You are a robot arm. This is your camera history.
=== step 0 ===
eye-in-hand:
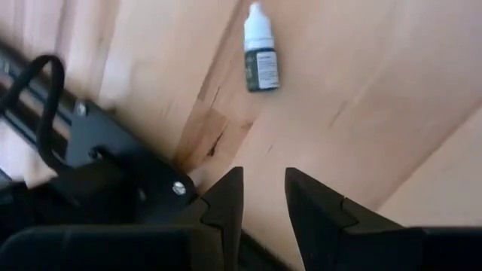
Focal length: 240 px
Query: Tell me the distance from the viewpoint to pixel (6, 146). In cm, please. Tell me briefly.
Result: Close to 31.3 centimeters.
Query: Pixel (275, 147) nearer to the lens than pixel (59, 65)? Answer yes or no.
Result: Yes.
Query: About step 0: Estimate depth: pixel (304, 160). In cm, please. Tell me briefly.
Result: Approximately 16.2 centimeters.
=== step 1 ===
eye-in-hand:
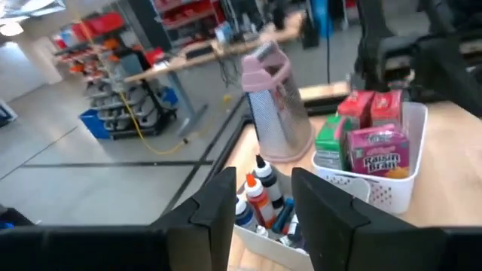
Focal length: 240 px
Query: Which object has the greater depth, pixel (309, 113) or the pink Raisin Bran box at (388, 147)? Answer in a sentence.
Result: It would be pixel (309, 113).
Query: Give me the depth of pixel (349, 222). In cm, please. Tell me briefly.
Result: Maybe 6.0 centimeters.
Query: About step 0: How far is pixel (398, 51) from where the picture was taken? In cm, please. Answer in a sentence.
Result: The camera is 12.7 centimeters from pixel (398, 51).
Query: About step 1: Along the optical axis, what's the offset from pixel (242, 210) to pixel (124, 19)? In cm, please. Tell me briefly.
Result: 229.3 centimeters more distance.
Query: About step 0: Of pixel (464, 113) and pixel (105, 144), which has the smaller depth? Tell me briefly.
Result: pixel (464, 113)
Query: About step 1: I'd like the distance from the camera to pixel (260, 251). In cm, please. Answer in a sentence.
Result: It's about 37.8 centimeters away.
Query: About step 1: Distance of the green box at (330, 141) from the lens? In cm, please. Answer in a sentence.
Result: It's 37.1 centimeters away.
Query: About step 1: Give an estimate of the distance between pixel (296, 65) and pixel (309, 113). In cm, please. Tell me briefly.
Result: About 305.7 centimeters apart.
